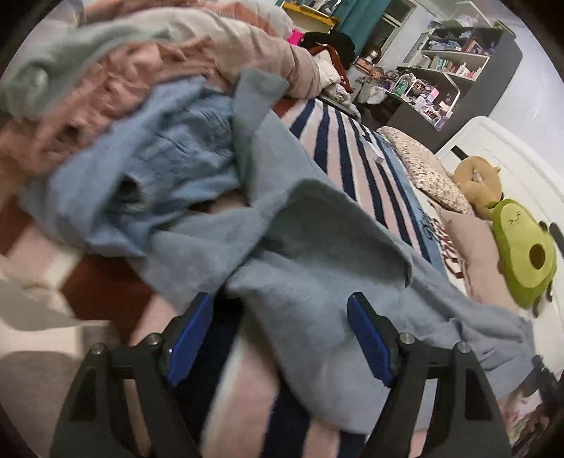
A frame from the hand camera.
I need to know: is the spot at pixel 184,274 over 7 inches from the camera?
No
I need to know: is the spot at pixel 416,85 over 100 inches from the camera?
No
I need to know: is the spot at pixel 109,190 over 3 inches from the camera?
Yes
